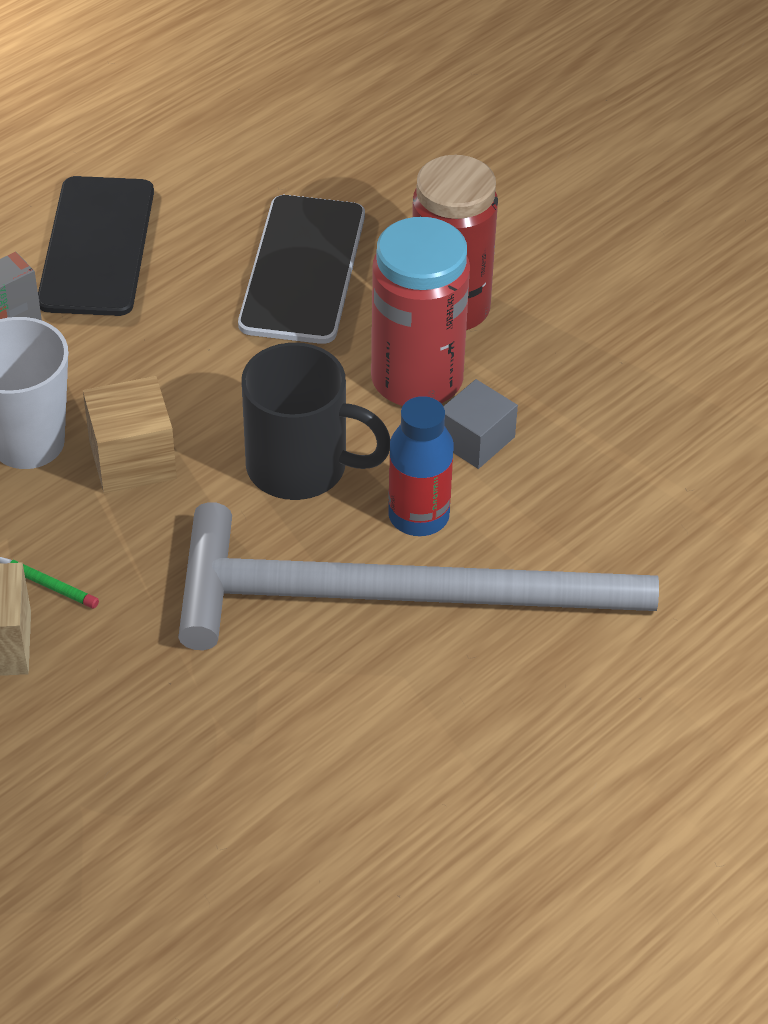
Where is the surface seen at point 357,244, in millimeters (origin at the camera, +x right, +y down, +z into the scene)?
(-21, -213, 1746)

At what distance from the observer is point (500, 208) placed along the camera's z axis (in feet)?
5.856

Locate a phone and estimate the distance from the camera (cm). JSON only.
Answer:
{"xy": [96, 246], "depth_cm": 173.6}

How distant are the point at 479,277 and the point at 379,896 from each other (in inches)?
20.02

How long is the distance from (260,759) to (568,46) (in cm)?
79.3

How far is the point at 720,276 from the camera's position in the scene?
1736mm

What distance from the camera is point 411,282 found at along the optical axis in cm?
153.8

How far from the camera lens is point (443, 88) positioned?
6.183 feet

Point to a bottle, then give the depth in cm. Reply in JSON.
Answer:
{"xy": [420, 469], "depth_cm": 150.2}

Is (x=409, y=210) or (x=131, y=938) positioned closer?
(x=131, y=938)

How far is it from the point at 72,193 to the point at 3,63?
19.4 centimetres

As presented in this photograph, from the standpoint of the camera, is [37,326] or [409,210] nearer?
[37,326]

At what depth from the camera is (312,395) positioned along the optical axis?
5.225 ft

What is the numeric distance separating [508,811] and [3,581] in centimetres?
36.7

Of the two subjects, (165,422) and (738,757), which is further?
(165,422)

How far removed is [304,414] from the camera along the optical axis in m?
1.513

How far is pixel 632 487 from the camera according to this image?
5.214 ft

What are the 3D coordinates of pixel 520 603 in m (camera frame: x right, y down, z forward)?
(0.094, 0.063, 1.504)

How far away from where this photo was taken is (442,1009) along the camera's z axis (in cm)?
131.5
